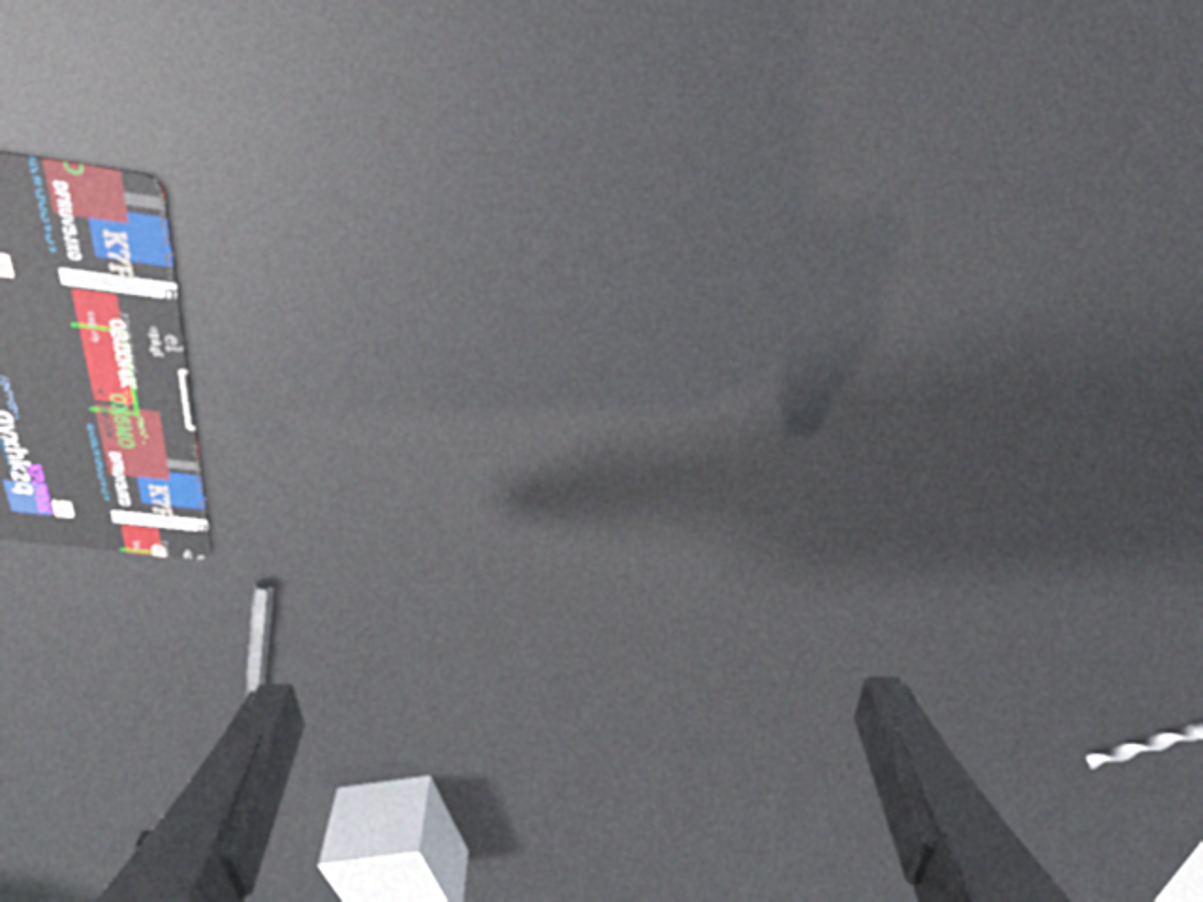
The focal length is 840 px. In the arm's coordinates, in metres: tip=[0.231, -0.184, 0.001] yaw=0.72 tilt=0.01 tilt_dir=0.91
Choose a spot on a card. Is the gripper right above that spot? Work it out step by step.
Card: at (94, 365)
Going straight down, the gripper lands at: (578, 511)
Error right in the picture ≈ -0.090 m
Error up in the picture ≈ 0.038 m
Picture right, in the arm's axes = (cos(yaw), sin(yaw)) = (cos(0.72), sin(0.72)) = (0.752, 0.659)
Picture up, in the arm's axes = (-sin(yaw), cos(yaw)) = (-0.659, 0.752)
Move = error right · picture right + error up · picture up = -0.090 · (0.752, 0.659) + 0.038 · (-0.659, 0.752) = (-0.093, -0.031) m
Target = tip + move = (0.231, -0.184) + (-0.093, -0.031) = (0.138, -0.215) m
Length of the move = √((-0.093)² + (-0.031)²) = 0.098 m
Lined up (within 0.02 m)? 0.098 ≥ 0.02, so no
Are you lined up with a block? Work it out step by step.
Block: at (393, 844)
Going straight down, the gripper lands at: (578, 511)
Error right in the picture ≈ -0.050 m
Error up in the picture ≈ -0.097 m
Picture right, in the arm's axes = (cos(yaw), sin(yaw)) = (cos(0.72), sin(0.72)) = (0.752, 0.659)
Picture up, in the arm's axes = (-sin(yaw), cos(yaw)) = (-0.659, 0.752)
Move = error right · picture right + error up · picture up = -0.050 · (0.752, 0.659) + (-0.097) · (-0.659, 0.752) = (0.026, -0.106) m
Target = tip + move = (0.231, -0.184) + (0.026, -0.106) = (0.257, -0.290) m
Length of the move = √(0.026² + (-0.106)²) = 0.109 m
Lined up (within 0.02 m)? 0.109 ≥ 0.02, so no
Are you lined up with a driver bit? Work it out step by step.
Driver bit: at (260, 634)
Going straight down, the gripper lands at: (578, 511)
Error right in the picture ≈ -0.074 m
Error up in the picture ≈ -0.033 m
Picture right, in the arm's axes = (cos(yaw), sin(yaw)) = (cos(0.72), sin(0.72)) = (0.752, 0.659)
Picture up, in the arm's axes = (-sin(yaw), cos(yaw)) = (-0.659, 0.752)
Move = error right · picture right + error up · picture up = -0.074 · (0.752, 0.659) + (-0.033) · (-0.659, 0.752) = (-0.034, -0.074) m
Target = tip + move = (0.231, -0.184) + (-0.034, -0.074) = (0.197, -0.258) m
Length of the move = √((-0.034)² + (-0.074)²) = 0.081 m
Lined up (within 0.02 m)? 0.081 ≥ 0.02, so no
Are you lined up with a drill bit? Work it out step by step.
Drill bit: at (1147, 745)
Going straight down, the gripper lands at: (578, 511)
Error right in the picture ≈ 0.160 m
Error up in the picture ≈ -0.084 m
Picture right, in the arm's axes = (cos(yaw), sin(yaw)) = (cos(0.72), sin(0.72)) = (0.752, 0.659)
Picture up, in the arm's axes = (-sin(yaw), cos(yaw)) = (-0.659, 0.752)
Move = error right · picture right + error up · picture up = 0.160 · (0.752, 0.659) + (-0.084) · (-0.659, 0.752) = (0.176, 0.042) m
Target = tip + move = (0.231, -0.184) + (0.176, 0.042) = (0.407, -0.142) m
Length of the move = √(0.176² + 0.042²) = 0.181 m
Lined up (within 0.02 m)? 0.181 ≥ 0.02, so no
